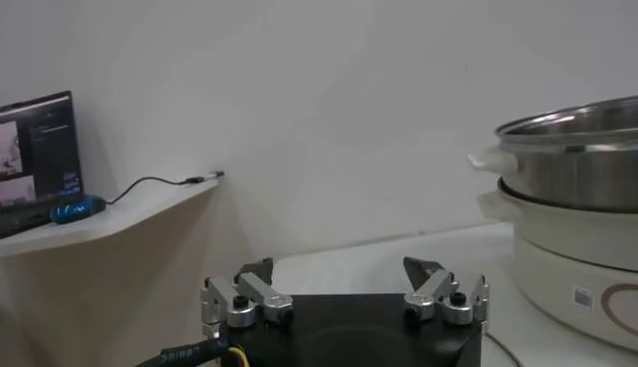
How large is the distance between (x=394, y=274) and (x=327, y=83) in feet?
1.30

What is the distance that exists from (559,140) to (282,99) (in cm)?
51.3

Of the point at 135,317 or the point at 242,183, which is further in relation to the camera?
the point at 135,317

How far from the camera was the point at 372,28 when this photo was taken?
25.24 inches

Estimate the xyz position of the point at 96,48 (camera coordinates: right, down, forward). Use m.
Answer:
(-0.506, -0.309, 0.725)

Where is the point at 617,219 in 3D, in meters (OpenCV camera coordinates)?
(0.259, 0.029, 0.284)

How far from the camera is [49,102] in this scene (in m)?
0.74

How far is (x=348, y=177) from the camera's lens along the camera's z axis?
0.71m

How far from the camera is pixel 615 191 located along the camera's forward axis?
11.07 inches

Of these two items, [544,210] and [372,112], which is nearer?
[544,210]

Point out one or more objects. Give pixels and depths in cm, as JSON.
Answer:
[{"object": "steamer", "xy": [578, 170], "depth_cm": 30.0}]

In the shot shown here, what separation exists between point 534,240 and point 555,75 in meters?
0.42

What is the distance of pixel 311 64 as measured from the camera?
2.198 feet

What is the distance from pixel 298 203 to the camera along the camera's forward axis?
733mm

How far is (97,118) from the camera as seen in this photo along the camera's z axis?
75.9 cm

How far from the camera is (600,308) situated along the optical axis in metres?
0.31

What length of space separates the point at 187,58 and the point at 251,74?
0.480ft

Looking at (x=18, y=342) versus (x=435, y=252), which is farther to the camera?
(x=18, y=342)
